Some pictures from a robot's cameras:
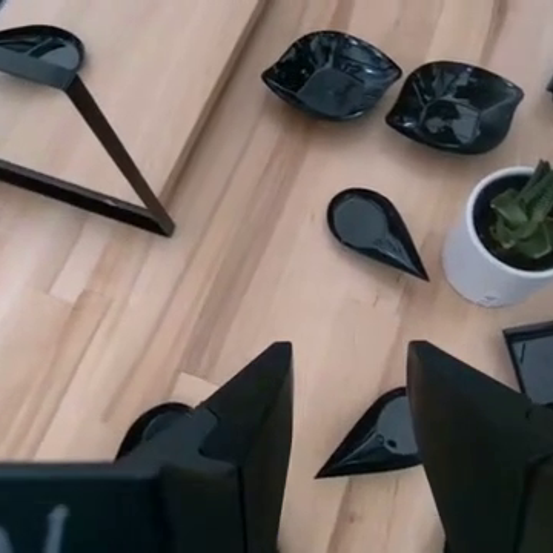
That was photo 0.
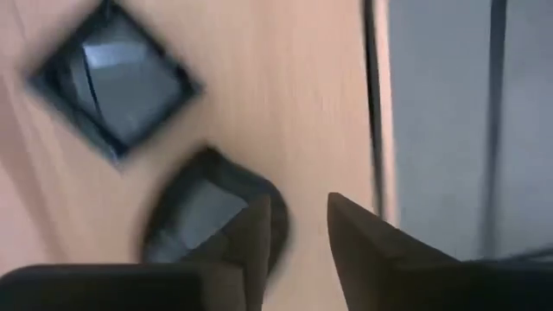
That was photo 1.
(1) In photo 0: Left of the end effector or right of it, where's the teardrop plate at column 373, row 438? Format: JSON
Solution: {"value": "right"}
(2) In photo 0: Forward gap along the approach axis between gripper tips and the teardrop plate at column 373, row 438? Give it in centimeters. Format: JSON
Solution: {"value_cm": 17.3}
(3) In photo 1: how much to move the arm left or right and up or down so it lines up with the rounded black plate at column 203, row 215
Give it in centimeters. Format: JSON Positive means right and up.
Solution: {"right_cm": -5.8, "up_cm": -4.5}
